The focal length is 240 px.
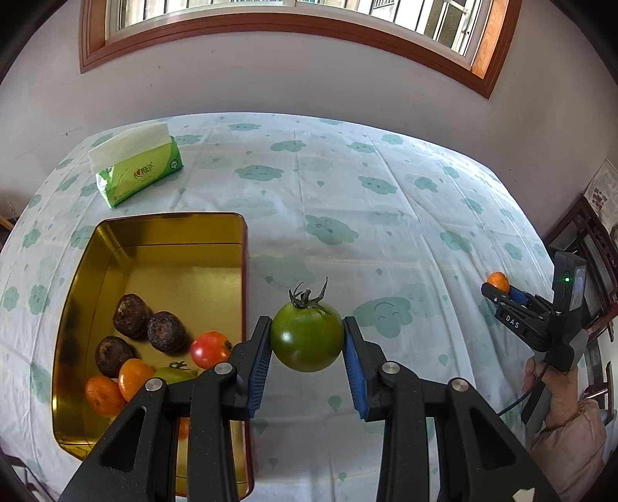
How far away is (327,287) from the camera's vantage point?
0.789 feet

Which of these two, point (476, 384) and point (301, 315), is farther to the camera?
point (476, 384)

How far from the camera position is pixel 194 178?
1.021 ft

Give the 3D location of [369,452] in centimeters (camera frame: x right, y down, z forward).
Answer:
(5.3, 16.2, 15.0)

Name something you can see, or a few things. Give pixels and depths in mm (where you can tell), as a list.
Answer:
- green tissue pack [139,170]: 256 mm
- whole tin [77,293]
- red tomato [210,350]: 160 mm
- cloud-print tablecloth [347,200]: 325 mm
- green tomato [306,336]: 99 mm

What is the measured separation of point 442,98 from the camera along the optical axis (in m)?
0.60

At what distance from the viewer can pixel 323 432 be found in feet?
0.52

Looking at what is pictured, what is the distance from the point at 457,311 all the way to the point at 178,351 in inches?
12.06

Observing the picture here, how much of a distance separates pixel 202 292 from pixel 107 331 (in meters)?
0.12

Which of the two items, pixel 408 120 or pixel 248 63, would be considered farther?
pixel 408 120

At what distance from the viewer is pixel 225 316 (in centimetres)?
20.6

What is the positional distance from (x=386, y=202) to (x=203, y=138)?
358 millimetres

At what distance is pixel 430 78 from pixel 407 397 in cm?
91.9

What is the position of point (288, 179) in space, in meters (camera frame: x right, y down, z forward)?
(-0.027, -0.121, 0.333)

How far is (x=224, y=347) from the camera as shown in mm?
165

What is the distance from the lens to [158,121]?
1.363ft

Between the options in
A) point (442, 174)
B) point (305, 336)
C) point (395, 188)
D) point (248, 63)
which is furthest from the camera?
point (248, 63)

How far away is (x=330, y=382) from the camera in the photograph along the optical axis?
0.609 ft
